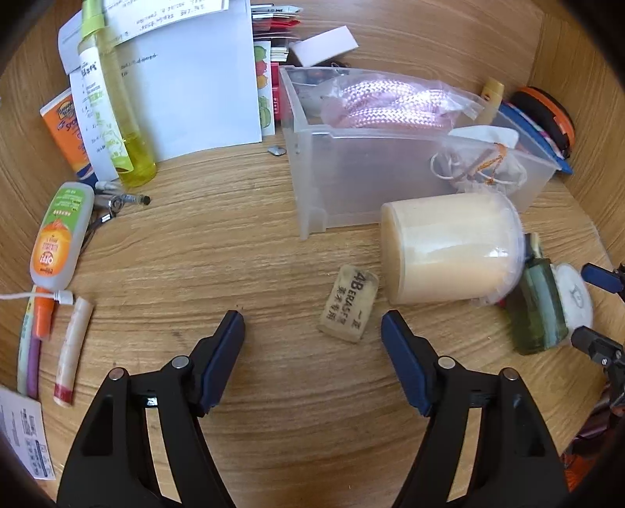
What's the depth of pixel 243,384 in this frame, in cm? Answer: 10.4 cm
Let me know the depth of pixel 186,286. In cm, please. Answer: 13.4 cm
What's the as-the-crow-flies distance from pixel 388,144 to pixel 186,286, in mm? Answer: 140 mm
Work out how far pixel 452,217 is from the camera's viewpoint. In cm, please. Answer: 9.4 cm
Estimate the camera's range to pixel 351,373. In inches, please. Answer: 4.3 in
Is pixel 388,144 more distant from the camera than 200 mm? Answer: no
